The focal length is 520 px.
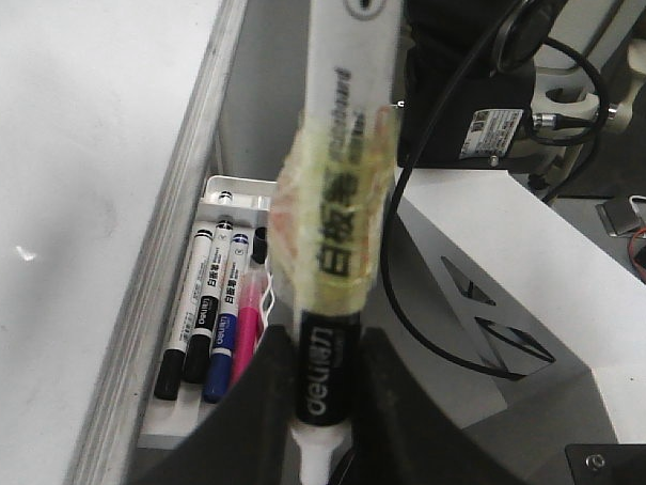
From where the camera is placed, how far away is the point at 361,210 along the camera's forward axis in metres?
0.091

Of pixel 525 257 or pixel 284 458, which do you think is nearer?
pixel 284 458

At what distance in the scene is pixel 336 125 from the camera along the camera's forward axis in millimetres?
86

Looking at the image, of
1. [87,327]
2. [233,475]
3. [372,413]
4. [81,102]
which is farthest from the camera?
[81,102]

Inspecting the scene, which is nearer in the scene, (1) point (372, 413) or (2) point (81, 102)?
(1) point (372, 413)

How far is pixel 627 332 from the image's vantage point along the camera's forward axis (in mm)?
432

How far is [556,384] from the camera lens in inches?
18.56

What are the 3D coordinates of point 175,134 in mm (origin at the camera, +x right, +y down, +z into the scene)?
(-80, -59, 285)

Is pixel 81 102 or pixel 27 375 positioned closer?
pixel 27 375

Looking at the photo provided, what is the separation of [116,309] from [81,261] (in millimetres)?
23

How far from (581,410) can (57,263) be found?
417 millimetres

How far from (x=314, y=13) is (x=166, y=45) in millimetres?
266

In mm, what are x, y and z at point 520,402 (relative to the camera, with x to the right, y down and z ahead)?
(193, 156, 526)

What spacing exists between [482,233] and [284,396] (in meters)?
0.368

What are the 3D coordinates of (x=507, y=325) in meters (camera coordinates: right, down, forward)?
(0.158, 0.071, 0.457)

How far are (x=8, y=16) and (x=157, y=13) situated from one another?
0.350 feet

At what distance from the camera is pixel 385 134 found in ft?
0.291

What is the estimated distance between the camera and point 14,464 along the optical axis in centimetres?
16.4

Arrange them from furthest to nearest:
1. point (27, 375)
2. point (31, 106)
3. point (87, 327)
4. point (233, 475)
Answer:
1. point (31, 106)
2. point (87, 327)
3. point (27, 375)
4. point (233, 475)

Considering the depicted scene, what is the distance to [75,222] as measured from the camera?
0.215 metres

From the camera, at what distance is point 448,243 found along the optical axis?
1.393ft

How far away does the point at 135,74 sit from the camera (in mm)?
282

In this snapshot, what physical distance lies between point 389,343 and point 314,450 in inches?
1.04
